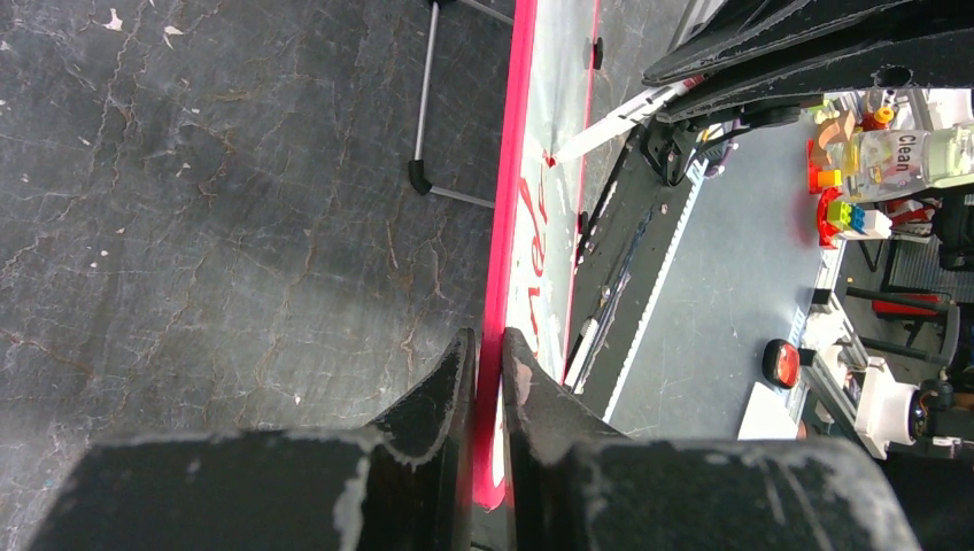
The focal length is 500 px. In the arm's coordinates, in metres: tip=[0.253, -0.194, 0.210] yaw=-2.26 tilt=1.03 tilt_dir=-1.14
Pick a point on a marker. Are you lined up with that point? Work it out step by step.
Marker: at (638, 109)
Spot straight below the gripper: (302, 307)
Gap right in the image ~ 0.079 m
Gap up in the image ~ 0.086 m
Image right, in the arm's axes = (cos(yaw), sin(yaw)) = (cos(-2.26), sin(-2.26)) = (-0.636, -0.772)
Image up, in the arm's axes = (-sin(yaw), cos(yaw)) = (0.772, -0.636)
Move = gap right * image right + gap up * image up = 0.079 * (-0.636, -0.772) + 0.086 * (0.772, -0.636) = (0.016, -0.116) m
Goal = tip + move = (0.253, -0.194) + (0.016, -0.116) = (0.269, -0.310) m
Distance to move = sqrt(0.016**2 + (-0.116)**2) = 0.117 m
Lined up (within 0.02 m)? 0.117 >= 0.02, so no
